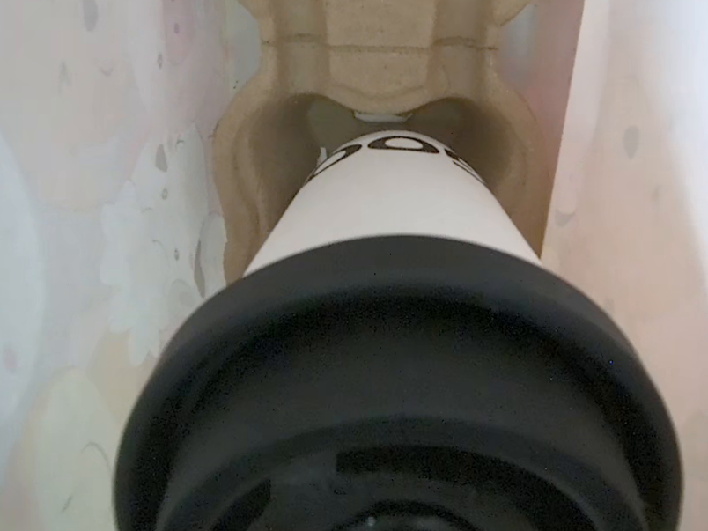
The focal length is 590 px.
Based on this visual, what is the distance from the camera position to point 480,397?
0.07 metres

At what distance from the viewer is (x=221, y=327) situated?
79mm

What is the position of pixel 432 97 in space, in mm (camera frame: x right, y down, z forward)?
(24, -47, 168)

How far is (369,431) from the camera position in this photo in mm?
68

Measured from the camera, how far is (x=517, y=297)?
0.07 metres

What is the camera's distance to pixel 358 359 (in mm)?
72

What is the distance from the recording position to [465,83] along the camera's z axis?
0.17 meters

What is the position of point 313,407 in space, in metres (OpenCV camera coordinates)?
(-0.004, 0.015, 0.070)

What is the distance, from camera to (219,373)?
8.2 cm

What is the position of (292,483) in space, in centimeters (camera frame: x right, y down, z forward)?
(-0.7, 2.3, 7.3)

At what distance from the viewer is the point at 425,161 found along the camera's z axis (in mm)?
137

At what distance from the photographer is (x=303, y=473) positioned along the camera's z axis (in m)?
0.07
